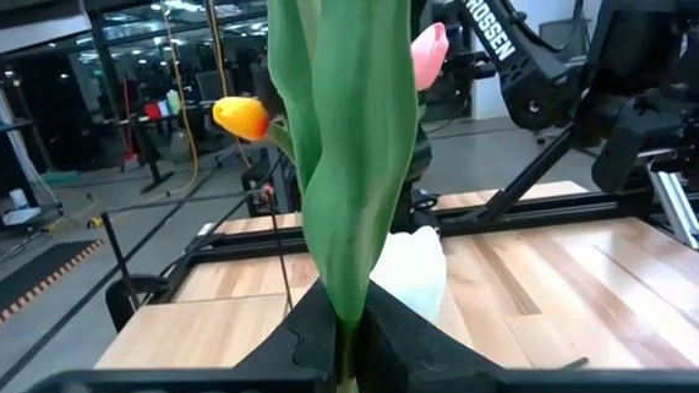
Operator: Give me the width of the orange tulip @ (240, 115), please. Reply in plain English.
Robot: Best guess: 4.2 cm.
Operator: From where this photo was taken, how far away is the orange tulip @ (240, 115)? Reply in plain English.
Robot: Somewhere near 29.9 cm.
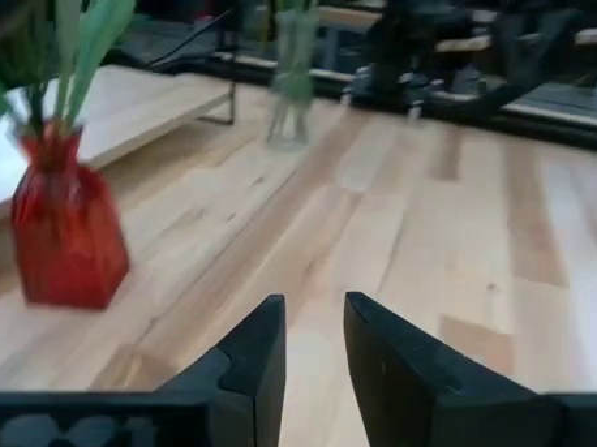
Operator: From where this photo was taken, how far away is the red vase? Reply in plain English.
Robot: Somewhere near 24.9 cm.
